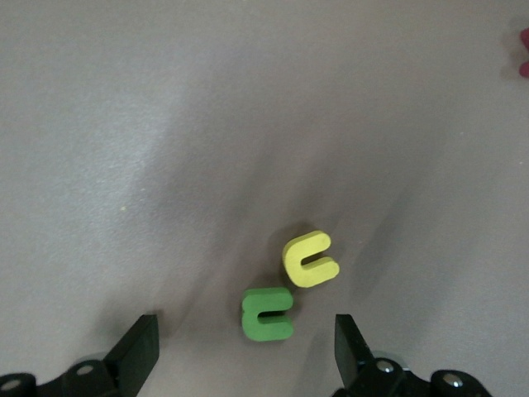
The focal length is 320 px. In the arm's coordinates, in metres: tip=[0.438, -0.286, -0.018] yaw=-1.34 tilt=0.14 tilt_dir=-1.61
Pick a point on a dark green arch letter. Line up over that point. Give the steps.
Dark green arch letter: pixel (251, 317)
Where the gripper would land: (246, 323)
Gap right in the image ~ 0.002 m
Gap up in the image ~ 0.011 m
Image right, in the arm's axes = (cos(yaw), sin(yaw)) = (cos(-1.34), sin(-1.34)) = (0.229, -0.973)
Image up, in the arm's axes = (-sin(yaw), cos(yaw)) = (0.973, 0.229)
Move = gap right * image right + gap up * image up = 0.002 * (0.229, -0.973) + 0.011 * (0.973, 0.229) = (0.011, 0.001) m
Target = tip + move = (0.438, -0.286) + (0.011, 0.001) = (0.449, -0.285) m
Length of the move = sqrt(0.011**2 + 0.001**2) = 0.011 m
Lined up to begin with (within 0.02 m)? 0.011 < 0.02, so yes
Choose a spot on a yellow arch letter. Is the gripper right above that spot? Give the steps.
Yellow arch letter: pixel (293, 260)
Where the gripper would land: (246, 323)
Gap right in the image ~ 0.022 m
Gap up in the image ~ 0.036 m
Image right, in the arm's axes = (cos(yaw), sin(yaw)) = (cos(-1.34), sin(-1.34)) = (0.229, -0.973)
Image up, in the arm's axes = (-sin(yaw), cos(yaw)) = (0.973, 0.229)
Move = gap right * image right + gap up * image up = 0.022 * (0.229, -0.973) + 0.036 * (0.973, 0.229) = (0.040, -0.013) m
Target = tip + move = (0.438, -0.286) + (0.040, -0.013) = (0.478, -0.299) m
Length of the move = sqrt(0.040**2 + (-0.013)**2) = 0.042 m
Lined up (within 0.02 m)? 0.042 >= 0.02, so no
